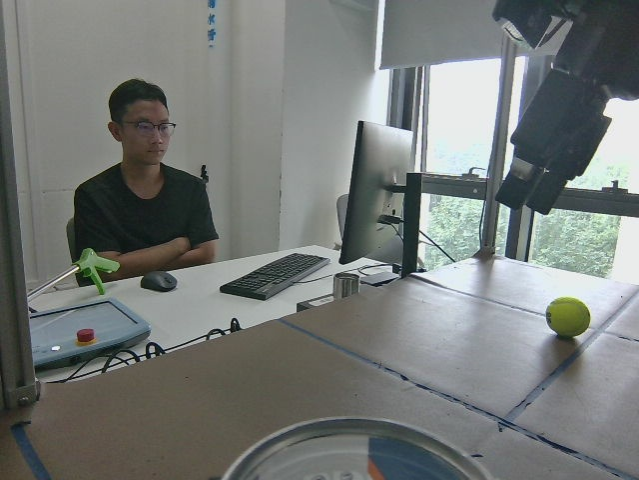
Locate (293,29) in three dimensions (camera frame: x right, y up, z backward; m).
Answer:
(-0.137, 1.082, -2.358)

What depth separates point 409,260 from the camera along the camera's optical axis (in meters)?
1.249

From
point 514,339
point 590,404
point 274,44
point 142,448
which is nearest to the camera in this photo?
point 142,448

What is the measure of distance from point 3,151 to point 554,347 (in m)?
0.783

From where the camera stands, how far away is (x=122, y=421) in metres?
0.496

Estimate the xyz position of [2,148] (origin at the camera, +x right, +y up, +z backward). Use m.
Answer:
(-0.309, 0.092, -0.449)

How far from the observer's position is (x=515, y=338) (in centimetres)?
76.8

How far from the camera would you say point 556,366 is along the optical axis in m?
0.671

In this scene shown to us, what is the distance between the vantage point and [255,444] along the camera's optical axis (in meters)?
0.471

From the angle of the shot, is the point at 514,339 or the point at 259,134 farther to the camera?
the point at 259,134

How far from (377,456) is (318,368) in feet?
0.623

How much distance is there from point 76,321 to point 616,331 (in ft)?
3.365

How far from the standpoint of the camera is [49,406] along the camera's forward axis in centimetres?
51.3

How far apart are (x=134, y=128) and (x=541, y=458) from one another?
1444mm

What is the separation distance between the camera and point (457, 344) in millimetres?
735

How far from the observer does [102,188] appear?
5.046 ft

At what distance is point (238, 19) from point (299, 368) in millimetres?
2320

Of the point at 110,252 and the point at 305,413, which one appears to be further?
the point at 110,252

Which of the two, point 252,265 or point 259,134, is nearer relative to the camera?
point 252,265

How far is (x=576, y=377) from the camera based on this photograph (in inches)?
25.30

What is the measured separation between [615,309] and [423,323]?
16.98 inches

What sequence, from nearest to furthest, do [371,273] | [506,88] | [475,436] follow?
[475,436] → [506,88] → [371,273]

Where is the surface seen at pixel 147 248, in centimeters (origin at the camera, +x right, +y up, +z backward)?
(-58.8, -1.9, -158.1)
